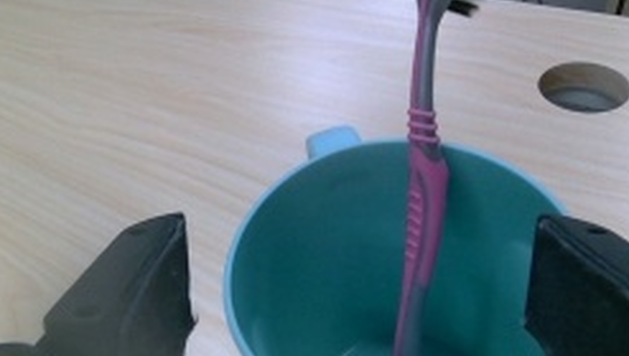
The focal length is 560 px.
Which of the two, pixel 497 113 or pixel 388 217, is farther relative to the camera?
pixel 497 113

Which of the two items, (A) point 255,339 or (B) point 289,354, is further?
(B) point 289,354

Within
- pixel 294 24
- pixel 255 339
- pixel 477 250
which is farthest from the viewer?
pixel 294 24

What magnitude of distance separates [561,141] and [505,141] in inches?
1.12

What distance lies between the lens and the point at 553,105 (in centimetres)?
31.8

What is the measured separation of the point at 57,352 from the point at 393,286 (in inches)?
5.81

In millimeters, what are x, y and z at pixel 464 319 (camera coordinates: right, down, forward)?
(54, 51, 195)

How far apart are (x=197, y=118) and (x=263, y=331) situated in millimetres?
225

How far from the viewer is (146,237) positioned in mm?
89

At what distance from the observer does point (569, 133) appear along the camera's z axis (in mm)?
301

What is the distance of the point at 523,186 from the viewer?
146mm

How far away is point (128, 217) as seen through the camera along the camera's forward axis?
30.2 centimetres

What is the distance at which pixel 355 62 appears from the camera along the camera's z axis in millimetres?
380

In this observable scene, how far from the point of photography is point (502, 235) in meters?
0.161

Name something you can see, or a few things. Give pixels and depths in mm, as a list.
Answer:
- teal mug (319, 255): 180 mm
- pink toothbrush (424, 166): 154 mm

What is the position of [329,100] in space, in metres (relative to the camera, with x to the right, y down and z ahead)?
(0.010, -0.048, 0.353)

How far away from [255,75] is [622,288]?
334 mm

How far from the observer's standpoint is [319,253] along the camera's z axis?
0.590ft
